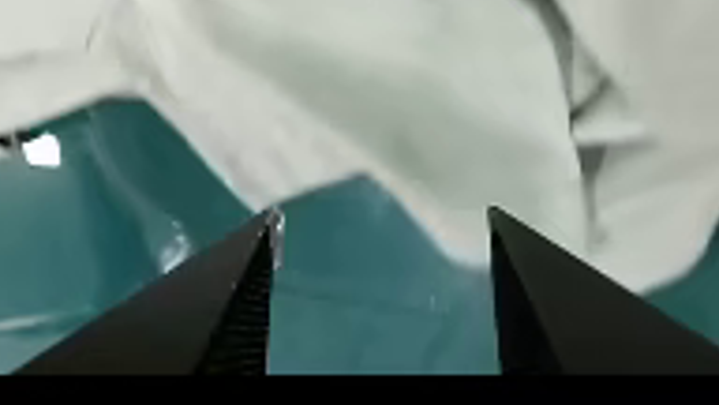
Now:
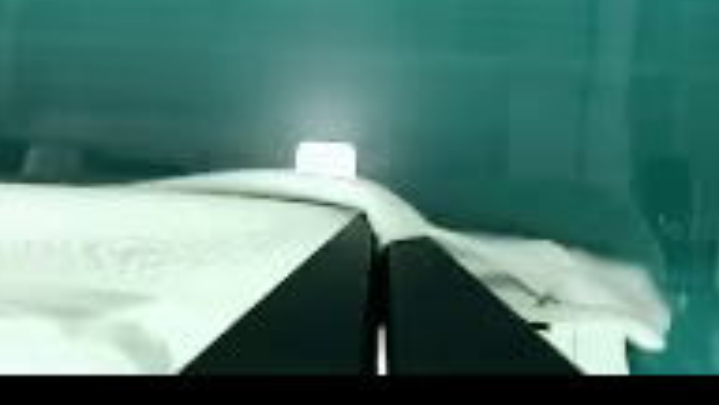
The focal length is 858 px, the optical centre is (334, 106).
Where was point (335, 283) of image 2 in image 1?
on the gripper
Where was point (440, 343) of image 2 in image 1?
on the gripper
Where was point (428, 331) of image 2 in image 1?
on the gripper
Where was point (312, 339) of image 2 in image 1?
on the gripper
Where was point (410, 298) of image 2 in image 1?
on the gripper
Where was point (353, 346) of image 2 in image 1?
on the gripper
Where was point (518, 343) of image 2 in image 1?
on the gripper
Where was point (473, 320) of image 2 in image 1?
on the gripper
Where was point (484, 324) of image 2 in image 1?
on the gripper
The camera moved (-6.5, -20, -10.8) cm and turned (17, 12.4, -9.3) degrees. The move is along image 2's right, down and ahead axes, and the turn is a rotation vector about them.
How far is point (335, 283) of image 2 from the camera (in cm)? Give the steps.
Match in image 1: it moves with the camera, so can't triangulate
Depth ≈ 13.0 cm
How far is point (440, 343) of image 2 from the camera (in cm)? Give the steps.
Match in image 1: it moves with the camera, so can't triangulate
Depth ≈ 11.1 cm
